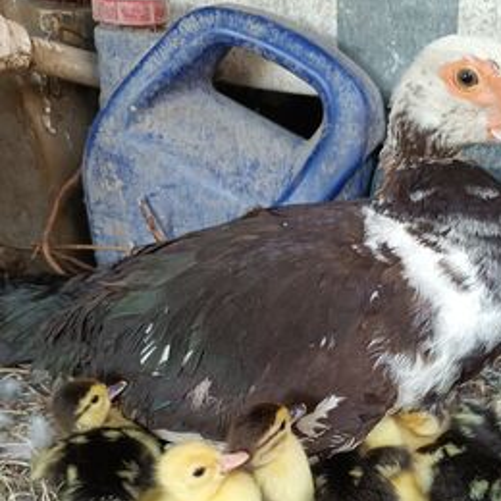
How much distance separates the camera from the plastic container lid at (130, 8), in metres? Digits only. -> 1.134
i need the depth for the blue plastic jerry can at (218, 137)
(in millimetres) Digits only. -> 1147
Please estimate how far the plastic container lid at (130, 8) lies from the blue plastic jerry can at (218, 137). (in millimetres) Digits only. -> 113
